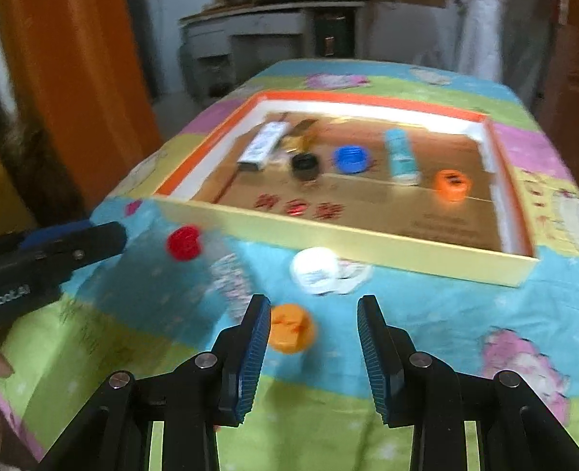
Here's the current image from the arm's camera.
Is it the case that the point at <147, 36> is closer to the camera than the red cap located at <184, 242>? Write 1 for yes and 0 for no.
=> 0
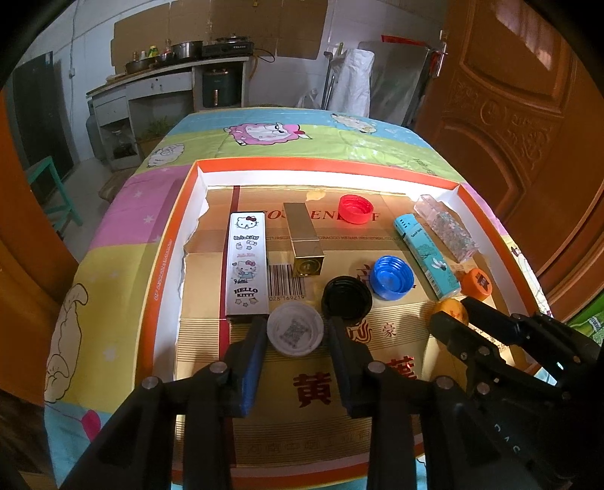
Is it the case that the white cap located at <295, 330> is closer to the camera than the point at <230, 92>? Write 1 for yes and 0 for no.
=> 1
